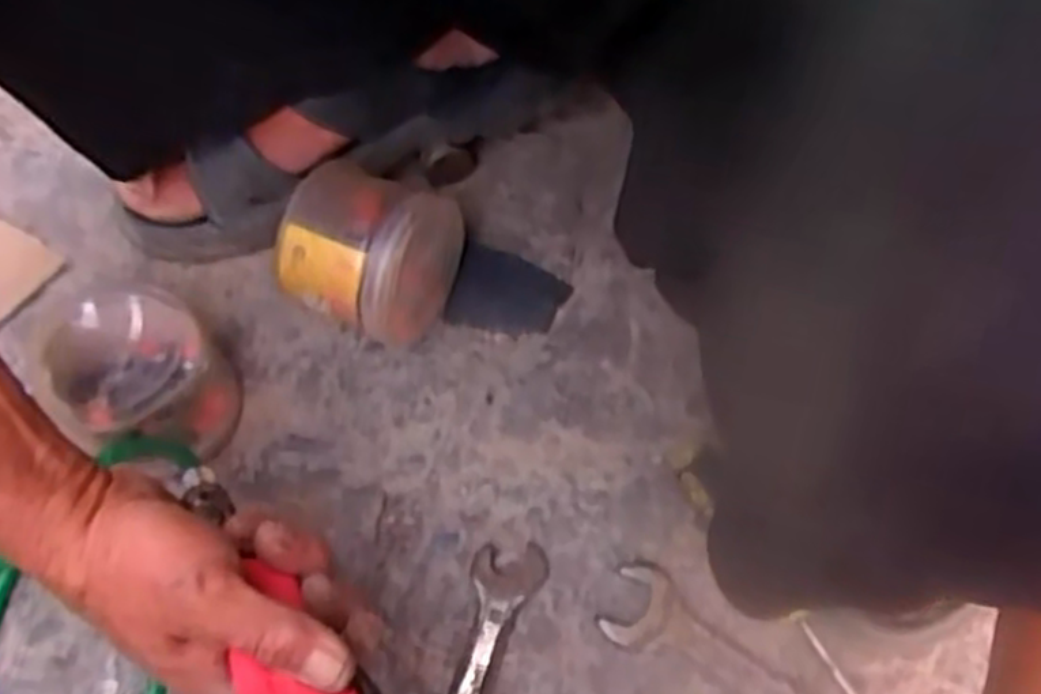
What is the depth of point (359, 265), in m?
0.52
